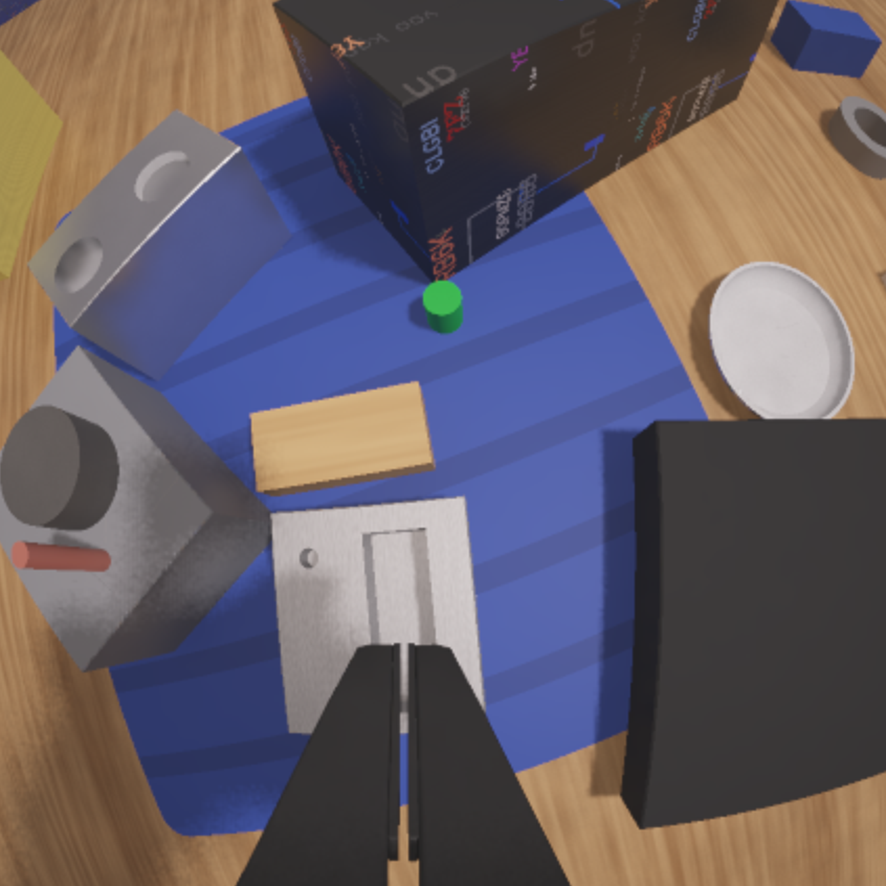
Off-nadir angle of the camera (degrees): 12
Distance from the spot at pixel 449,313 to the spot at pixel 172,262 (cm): 11.0
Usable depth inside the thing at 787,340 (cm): 1.0
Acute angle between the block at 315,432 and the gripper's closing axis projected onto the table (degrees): 9
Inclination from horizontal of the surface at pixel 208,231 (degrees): 90
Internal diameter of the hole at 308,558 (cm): 0.7
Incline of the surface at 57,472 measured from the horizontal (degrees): 0
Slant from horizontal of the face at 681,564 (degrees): 0
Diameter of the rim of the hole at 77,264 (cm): 2.5
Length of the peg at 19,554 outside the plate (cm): 3.7
